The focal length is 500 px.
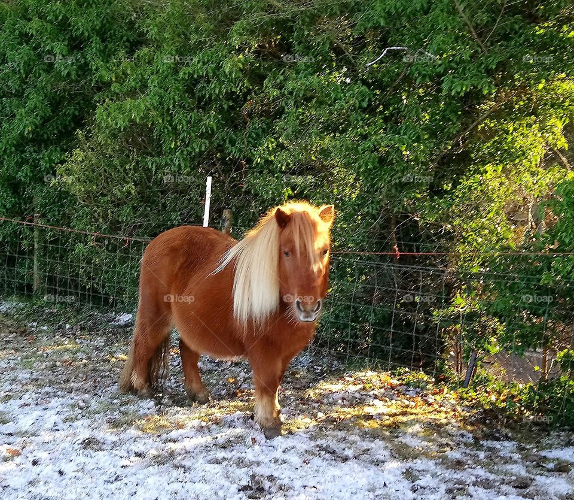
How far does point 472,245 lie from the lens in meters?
5.11

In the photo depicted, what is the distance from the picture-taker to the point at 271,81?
18.5 ft

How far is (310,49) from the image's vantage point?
555 cm

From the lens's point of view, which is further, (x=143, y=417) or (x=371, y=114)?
(x=371, y=114)

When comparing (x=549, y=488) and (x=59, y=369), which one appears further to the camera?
(x=59, y=369)

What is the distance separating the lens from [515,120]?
16.2 feet

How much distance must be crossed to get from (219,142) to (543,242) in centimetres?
398

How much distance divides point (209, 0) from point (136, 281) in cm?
382

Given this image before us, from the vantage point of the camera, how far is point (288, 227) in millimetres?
3311

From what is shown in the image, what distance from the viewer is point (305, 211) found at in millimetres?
3395

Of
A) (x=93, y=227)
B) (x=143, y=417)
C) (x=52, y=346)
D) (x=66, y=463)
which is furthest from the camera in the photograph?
(x=93, y=227)

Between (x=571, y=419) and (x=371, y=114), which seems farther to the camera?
(x=371, y=114)

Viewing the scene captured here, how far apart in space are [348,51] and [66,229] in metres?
4.64

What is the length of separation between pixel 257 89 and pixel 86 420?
419cm

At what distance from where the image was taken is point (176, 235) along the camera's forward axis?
4.40 metres

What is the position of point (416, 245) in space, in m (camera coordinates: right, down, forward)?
(1.44, -0.05, 5.57)

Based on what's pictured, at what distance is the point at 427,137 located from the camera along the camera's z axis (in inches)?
187

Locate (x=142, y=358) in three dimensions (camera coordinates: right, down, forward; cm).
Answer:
(-125, 93, 432)

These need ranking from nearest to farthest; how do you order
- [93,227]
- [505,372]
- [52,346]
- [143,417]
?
1. [143,417]
2. [505,372]
3. [52,346]
4. [93,227]

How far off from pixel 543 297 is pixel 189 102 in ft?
14.7

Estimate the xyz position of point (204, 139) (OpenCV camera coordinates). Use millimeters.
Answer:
(-1042, -1392, 6312)

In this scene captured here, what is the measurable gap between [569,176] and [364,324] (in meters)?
2.71

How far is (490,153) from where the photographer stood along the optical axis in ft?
16.6
